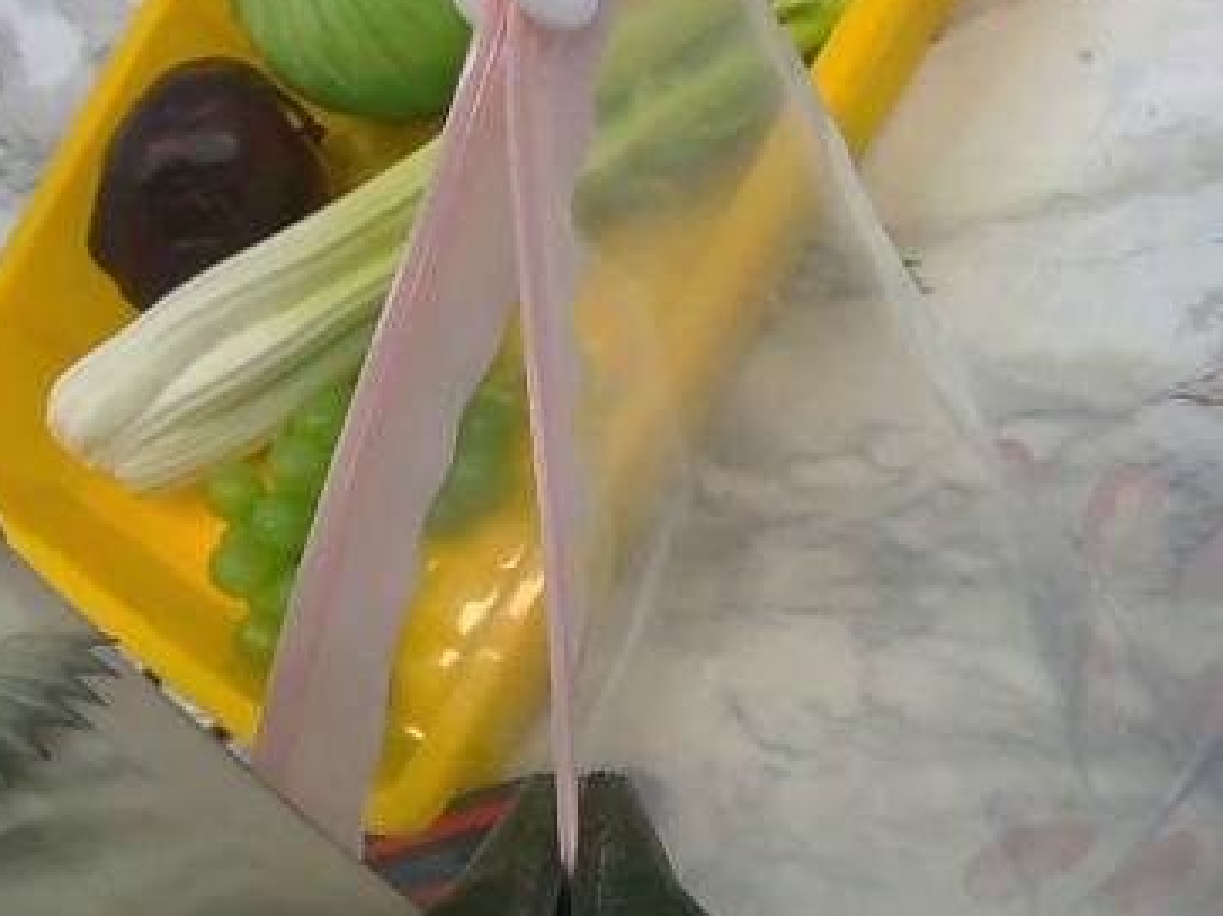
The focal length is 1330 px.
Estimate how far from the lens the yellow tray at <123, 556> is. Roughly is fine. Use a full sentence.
Measured from the camera, the yellow tray at <123, 556> is 45 cm away.
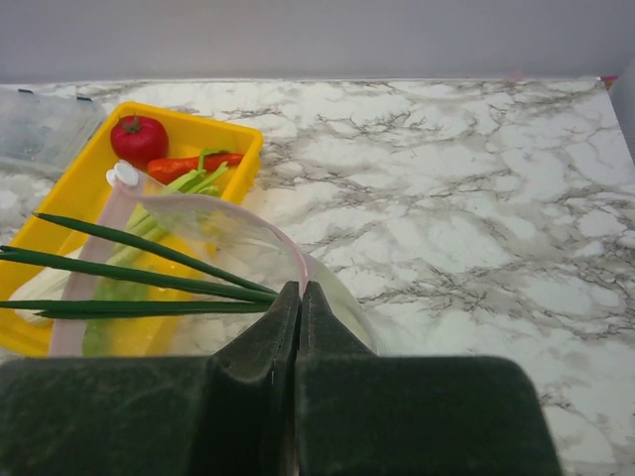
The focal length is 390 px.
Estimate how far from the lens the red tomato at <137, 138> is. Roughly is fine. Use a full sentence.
Measured from the camera, the red tomato at <137, 138> is 56 cm away.
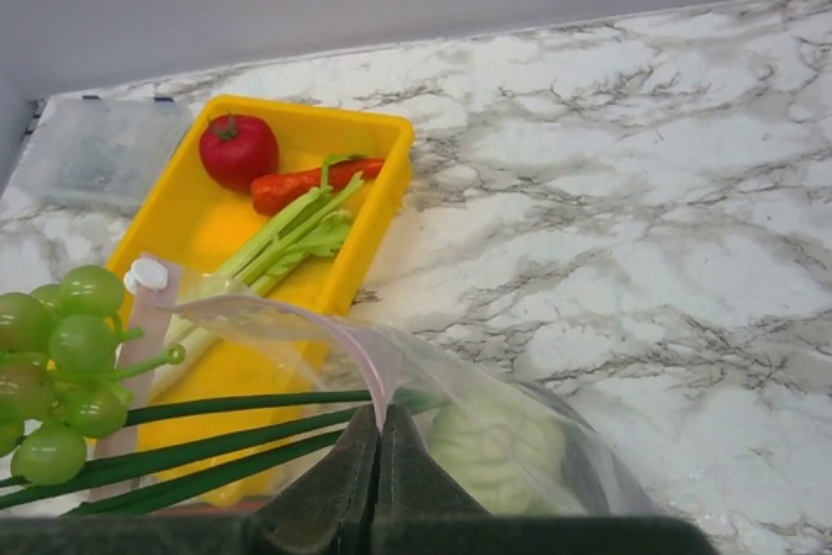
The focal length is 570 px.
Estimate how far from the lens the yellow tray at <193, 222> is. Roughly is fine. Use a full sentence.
Measured from the camera, the yellow tray at <193, 222> is 61 cm away.
